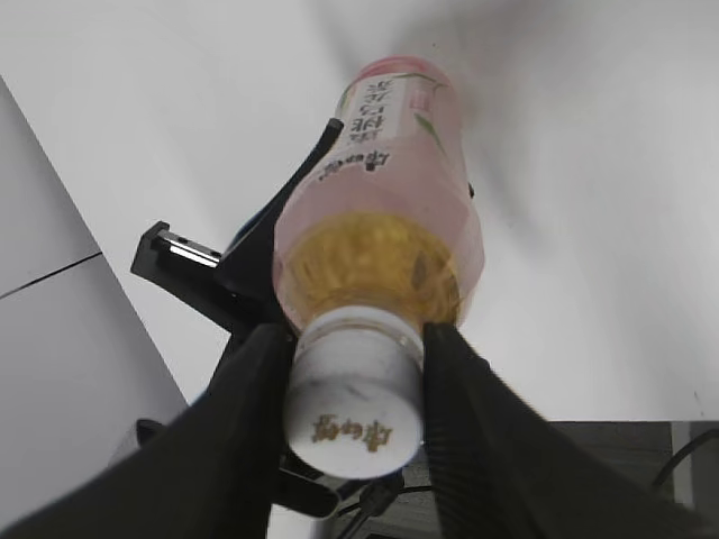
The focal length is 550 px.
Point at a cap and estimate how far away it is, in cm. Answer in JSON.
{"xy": [353, 404], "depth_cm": 10.7}
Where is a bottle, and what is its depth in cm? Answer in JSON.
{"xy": [380, 255], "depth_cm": 13.5}
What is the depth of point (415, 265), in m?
0.137
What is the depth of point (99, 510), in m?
0.060
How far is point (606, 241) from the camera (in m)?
0.301
